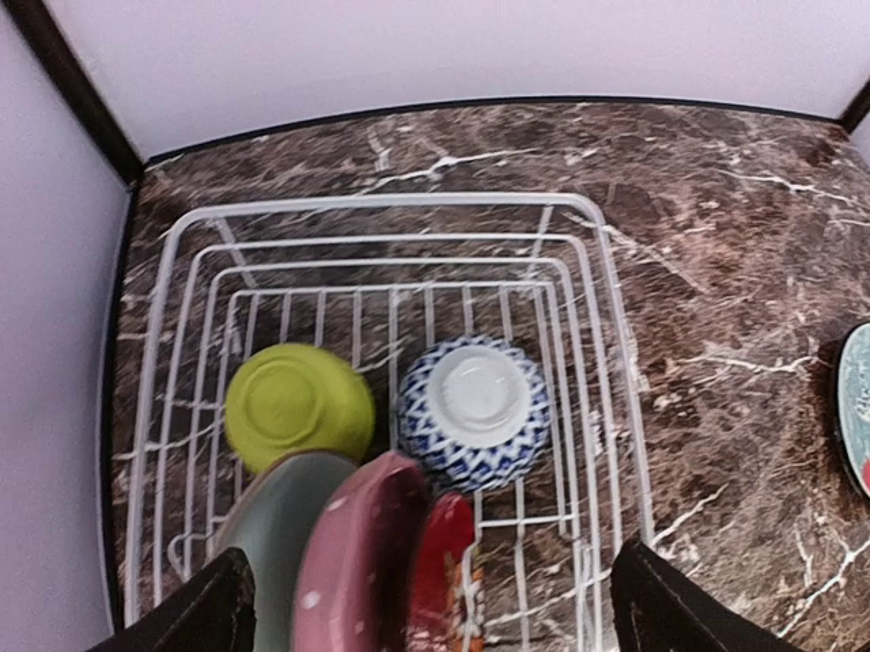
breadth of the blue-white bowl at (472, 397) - 10.2 cm
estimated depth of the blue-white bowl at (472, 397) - 28.9 cm
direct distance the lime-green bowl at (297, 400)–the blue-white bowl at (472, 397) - 11.3 cm
